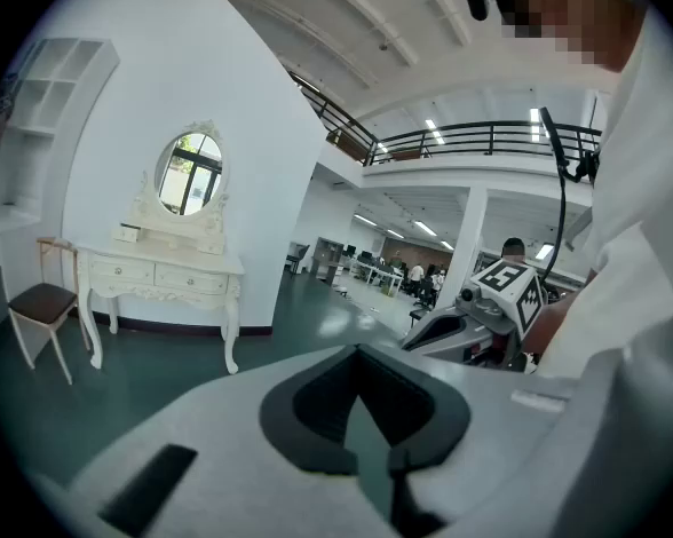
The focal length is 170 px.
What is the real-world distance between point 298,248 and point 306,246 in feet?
0.761

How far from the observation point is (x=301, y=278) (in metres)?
4.570

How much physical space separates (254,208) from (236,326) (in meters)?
0.967

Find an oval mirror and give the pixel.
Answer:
[189, 175]

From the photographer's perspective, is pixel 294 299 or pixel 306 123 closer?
pixel 306 123

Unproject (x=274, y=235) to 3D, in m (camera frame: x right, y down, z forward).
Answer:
(-0.594, -0.318, 1.588)

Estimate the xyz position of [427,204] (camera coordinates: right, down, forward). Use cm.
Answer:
(235.4, -169.5, 397.5)

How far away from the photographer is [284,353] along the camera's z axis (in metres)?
1.579

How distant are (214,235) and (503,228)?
4.976m

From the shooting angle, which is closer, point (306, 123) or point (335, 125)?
point (306, 123)

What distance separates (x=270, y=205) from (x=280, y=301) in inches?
67.70

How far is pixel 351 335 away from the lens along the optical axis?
7.651 ft

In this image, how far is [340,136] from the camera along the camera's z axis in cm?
346.6

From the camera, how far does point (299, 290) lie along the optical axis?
3.577m

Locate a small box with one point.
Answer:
(131,232)

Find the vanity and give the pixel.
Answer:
(158,276)

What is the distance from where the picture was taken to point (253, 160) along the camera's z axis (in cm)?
123.8

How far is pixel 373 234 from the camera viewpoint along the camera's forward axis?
21.478 feet

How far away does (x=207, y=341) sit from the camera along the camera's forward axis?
1.328 m
